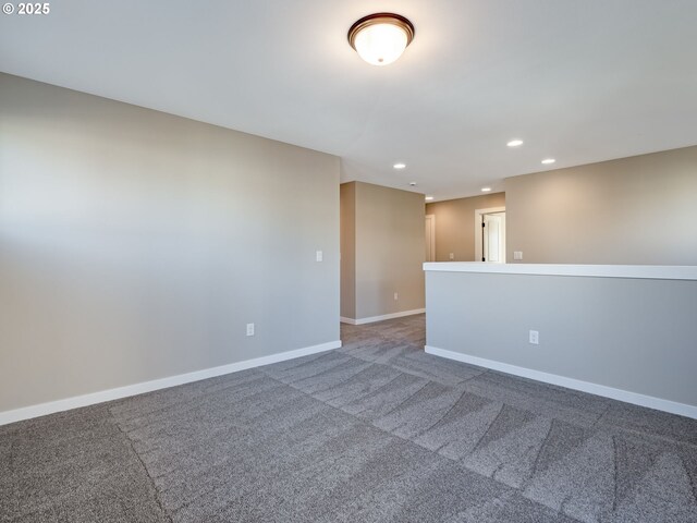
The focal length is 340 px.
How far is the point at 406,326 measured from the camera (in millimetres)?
5637

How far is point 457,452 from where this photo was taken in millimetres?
2021

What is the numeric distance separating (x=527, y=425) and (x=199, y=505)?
2.11 meters

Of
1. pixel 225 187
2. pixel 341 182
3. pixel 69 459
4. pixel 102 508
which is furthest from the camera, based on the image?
pixel 341 182

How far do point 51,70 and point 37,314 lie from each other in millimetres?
1767

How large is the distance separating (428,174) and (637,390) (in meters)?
3.74

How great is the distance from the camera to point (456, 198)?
749 cm

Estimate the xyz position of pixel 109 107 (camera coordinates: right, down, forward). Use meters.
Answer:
(-1.99, -1.28, 2.79)

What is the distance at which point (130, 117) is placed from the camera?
9.46ft

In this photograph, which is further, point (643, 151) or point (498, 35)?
point (643, 151)

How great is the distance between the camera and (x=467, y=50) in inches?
84.5

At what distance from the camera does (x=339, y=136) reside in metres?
3.70

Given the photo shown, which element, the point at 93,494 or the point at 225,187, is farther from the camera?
the point at 225,187

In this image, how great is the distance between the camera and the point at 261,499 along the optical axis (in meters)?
1.64

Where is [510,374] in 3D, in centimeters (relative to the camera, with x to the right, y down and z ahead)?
(164, 114, 341)

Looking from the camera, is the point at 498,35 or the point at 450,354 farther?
the point at 450,354

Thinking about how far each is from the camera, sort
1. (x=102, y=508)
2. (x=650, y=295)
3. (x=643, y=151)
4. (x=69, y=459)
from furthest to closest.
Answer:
(x=643, y=151)
(x=650, y=295)
(x=69, y=459)
(x=102, y=508)

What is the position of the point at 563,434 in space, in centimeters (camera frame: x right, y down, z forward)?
(143, 115, 224)

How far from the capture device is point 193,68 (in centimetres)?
236

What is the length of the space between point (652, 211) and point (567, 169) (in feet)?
3.80

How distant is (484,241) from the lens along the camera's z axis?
23.4 ft

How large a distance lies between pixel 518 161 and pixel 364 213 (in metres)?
2.49

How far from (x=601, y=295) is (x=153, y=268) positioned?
3948mm
